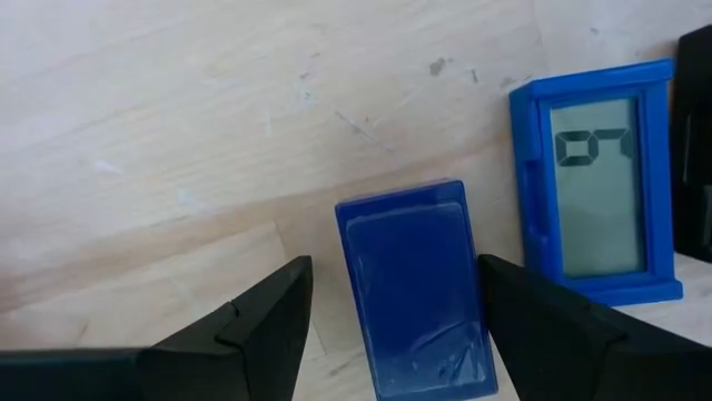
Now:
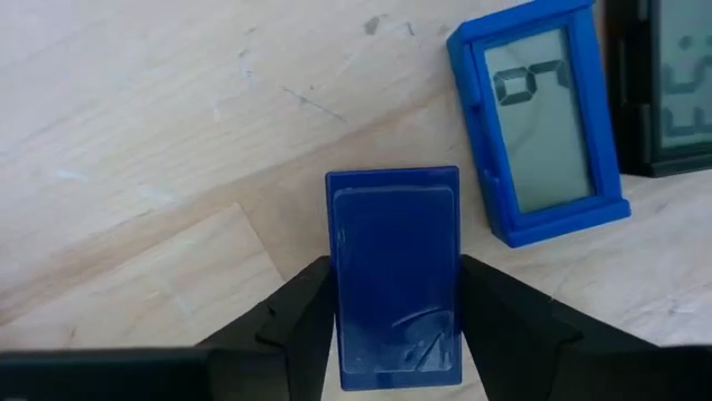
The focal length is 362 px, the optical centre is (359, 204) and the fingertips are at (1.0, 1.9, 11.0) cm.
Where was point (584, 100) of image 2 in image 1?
[646, 172]
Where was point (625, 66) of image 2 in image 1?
[691, 143]
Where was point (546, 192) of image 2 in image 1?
[593, 260]
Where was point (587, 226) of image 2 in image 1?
[634, 302]
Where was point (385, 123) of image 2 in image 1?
[434, 164]
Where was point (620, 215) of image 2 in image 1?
[670, 296]
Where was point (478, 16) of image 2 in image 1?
[549, 75]
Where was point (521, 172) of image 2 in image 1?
[570, 235]
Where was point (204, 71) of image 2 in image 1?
[263, 87]
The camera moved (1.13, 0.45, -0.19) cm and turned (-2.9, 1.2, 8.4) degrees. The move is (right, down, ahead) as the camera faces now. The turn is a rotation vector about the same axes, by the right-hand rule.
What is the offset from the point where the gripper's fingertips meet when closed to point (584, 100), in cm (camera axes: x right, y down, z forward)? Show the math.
In image 1: (646, 172)
Lens distortion: small
With the camera's turn undone = (646, 172) rotated by (2.9, -1.2, -8.4) degrees = (627, 113)
Shift in x = 627 - 584 = 43 px
Pixels from centre = 627 - 359 = 268 px
Depth = (focal length * move right - pixels from centre * move ahead) / shift = (362 * 1.13 - 268 * (-0.19)) / 43 = (409.06 - (-50.92)) / 43 = 459.98 / 43 = 10.7 cm
Right of the camera ≈ 6.8 cm
Down from the camera ≈ -3.1 cm
From the fingertips = (right, down, depth) - fingertips = (6.8, -3.1, 10.7) - (1.0, 1.9, 11.0) = (5.8, -5.0, -0.3) cm
If I closed now, would that point be between the fingertips? no
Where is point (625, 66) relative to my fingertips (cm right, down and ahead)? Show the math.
In image 1: (691, 143)
Lens distortion: small
With the camera's turn undone = (691, 143) rotated by (2.9, -1.2, -8.4) degrees = (668, 78)
Shift in x = 668 - 625 = 43 px
Pixels from centre = 668 - 359 = 309 px
Depth = (focal length * move right - pixels from centre * move ahead) / shift = (362 * 1.13 - 309 * (-0.19)) / 43 = (409.06 - (-58.71)) / 43 = 467.77 / 43 = 10.9 cm
Right of the camera ≈ 8.2 cm
Down from the camera ≈ -4.2 cm
From the fingertips = (right, down, depth) - fingertips = (8.2, -4.2, 10.9) - (1.0, 1.9, 11.0) = (7.2, -6.1, -0.1) cm
If I closed now, would that point be between the fingertips? no
